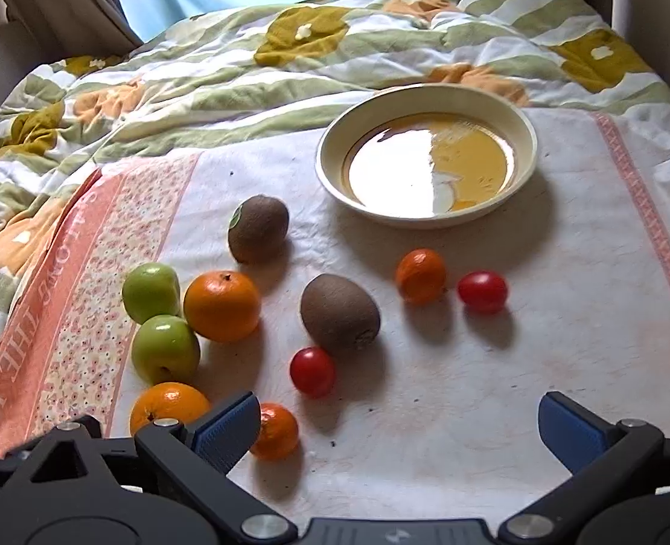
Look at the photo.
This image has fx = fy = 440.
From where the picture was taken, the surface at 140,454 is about 8.0 cm away.
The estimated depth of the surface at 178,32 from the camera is 125.7 cm.
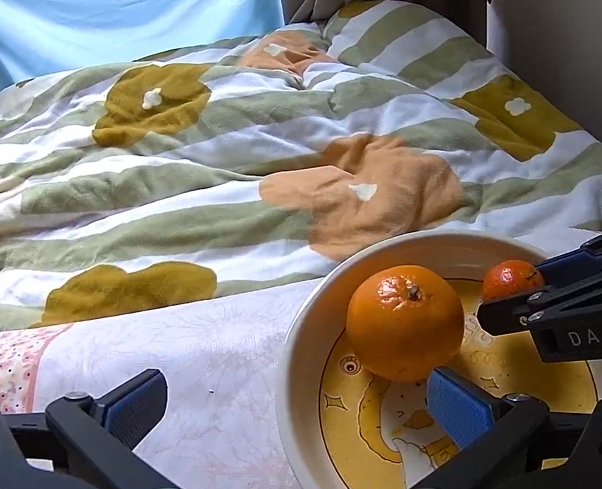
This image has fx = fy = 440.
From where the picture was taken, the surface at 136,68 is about 85.1 cm away.
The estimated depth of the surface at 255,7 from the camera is 121.1 cm.
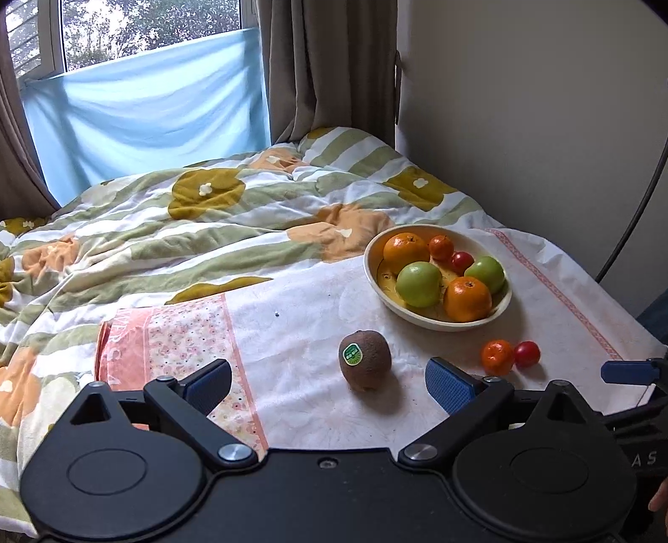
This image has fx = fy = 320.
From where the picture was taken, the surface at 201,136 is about 128.1 cm away.
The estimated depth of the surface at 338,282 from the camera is 40.7 cm.
